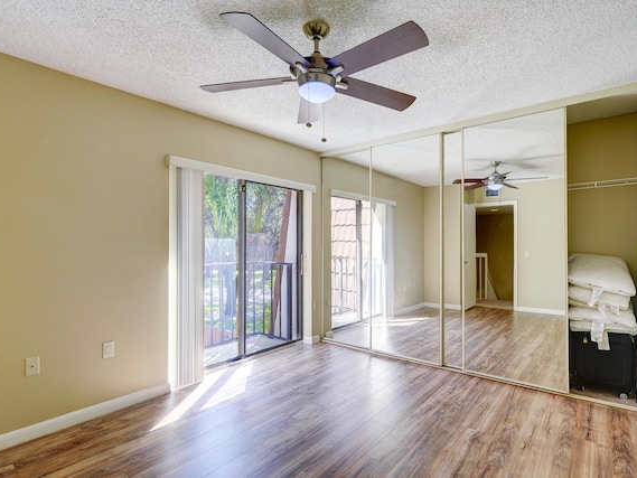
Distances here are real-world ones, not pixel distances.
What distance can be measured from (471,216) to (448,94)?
126 centimetres

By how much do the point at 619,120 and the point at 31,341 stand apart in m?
4.94

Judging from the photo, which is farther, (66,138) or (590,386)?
(590,386)

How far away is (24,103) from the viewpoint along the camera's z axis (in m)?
2.22

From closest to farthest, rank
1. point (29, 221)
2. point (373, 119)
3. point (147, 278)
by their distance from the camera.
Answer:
1. point (29, 221)
2. point (147, 278)
3. point (373, 119)

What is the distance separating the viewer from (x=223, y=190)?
142 inches

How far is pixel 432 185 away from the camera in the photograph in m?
3.82

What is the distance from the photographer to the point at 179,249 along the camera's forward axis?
3054mm

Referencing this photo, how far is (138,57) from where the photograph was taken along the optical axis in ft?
7.26

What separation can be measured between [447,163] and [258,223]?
2143mm

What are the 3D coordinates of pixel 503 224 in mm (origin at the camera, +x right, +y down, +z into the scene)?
(1779, -140, 3388)

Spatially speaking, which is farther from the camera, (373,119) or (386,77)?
(373,119)

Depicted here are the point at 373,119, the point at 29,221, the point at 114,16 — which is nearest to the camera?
the point at 114,16

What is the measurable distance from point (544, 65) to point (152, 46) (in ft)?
8.34

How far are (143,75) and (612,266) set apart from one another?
400 centimetres

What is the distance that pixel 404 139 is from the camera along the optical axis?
386 centimetres

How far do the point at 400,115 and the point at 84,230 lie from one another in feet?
9.28

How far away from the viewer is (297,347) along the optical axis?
424cm

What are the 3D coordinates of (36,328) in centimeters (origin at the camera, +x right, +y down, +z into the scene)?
(-189, 60, 226)

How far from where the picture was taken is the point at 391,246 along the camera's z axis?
419cm

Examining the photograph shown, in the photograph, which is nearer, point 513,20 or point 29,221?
point 513,20

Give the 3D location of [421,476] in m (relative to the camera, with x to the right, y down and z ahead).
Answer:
(0.56, 1.30, 1.91)

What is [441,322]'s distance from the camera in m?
3.65
